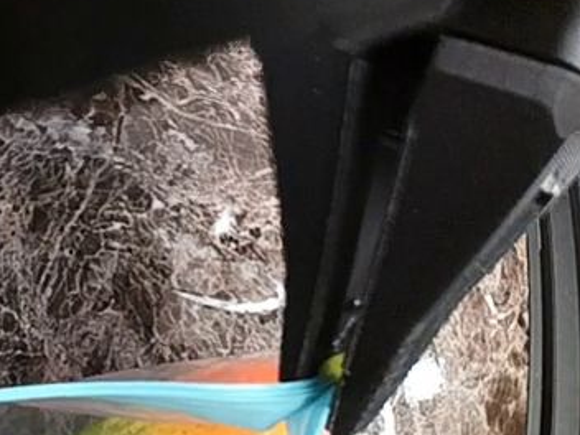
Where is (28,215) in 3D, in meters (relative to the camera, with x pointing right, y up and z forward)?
(-0.112, 0.001, 0.226)

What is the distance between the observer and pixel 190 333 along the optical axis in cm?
22.6

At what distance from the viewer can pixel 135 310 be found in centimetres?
22.3

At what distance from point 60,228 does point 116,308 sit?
0.143 feet

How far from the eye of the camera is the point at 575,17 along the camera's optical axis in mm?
61

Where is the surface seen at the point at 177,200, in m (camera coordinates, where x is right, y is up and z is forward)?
(-0.051, 0.008, 0.251)

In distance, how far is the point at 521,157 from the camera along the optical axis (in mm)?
66

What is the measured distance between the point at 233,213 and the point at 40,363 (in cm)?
10.8

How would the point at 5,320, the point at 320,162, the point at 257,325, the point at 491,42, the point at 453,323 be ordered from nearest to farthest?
the point at 491,42 → the point at 320,162 → the point at 5,320 → the point at 257,325 → the point at 453,323

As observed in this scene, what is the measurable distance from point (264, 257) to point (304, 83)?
0.174 meters

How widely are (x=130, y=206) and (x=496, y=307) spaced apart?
0.188m

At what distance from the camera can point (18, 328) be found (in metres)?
0.205

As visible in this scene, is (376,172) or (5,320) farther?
(5,320)

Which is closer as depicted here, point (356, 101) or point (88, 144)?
point (356, 101)

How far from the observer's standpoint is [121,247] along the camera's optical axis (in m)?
0.233

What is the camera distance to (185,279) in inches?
9.28

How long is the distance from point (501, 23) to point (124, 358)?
0.630 feet

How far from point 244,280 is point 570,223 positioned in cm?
21.0

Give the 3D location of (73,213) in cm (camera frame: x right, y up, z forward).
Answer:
(-9.4, 0.2, 23.3)

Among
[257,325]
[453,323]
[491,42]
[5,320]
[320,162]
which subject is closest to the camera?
[491,42]

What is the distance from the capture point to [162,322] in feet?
0.737

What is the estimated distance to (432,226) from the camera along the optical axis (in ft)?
0.251

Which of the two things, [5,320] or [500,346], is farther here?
[500,346]
